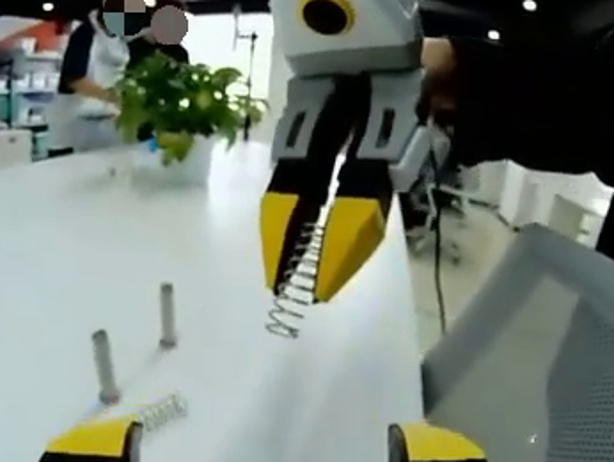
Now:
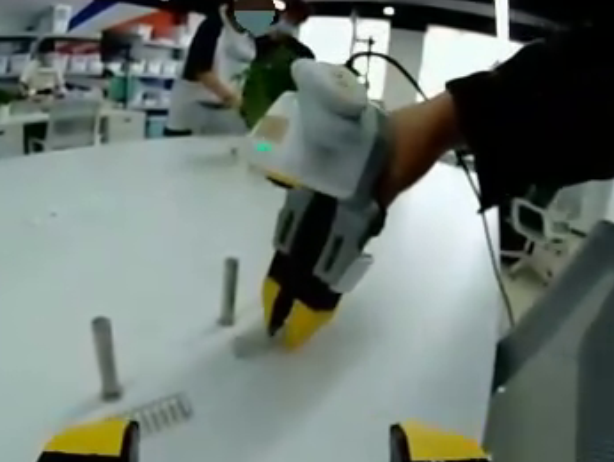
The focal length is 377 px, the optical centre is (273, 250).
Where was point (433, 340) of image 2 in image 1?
[349, 376]
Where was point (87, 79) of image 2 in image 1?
out of view
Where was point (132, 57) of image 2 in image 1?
[15, 73]
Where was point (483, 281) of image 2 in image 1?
[394, 288]
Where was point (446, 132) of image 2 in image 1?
moved
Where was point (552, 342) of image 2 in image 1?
[484, 358]
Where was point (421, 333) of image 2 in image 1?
[334, 369]
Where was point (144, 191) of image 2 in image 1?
[19, 229]
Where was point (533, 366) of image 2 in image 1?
[466, 387]
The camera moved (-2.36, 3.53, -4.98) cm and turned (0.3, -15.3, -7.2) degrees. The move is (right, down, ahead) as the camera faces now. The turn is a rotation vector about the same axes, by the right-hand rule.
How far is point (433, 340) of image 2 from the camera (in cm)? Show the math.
Match in image 1: (349, 376)
Lens distortion: too large to triangulate
Depth ≈ 32.5 cm
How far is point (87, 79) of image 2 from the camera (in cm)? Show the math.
Match in image 1: out of view, so can't triangulate
Depth ≈ 408.5 cm
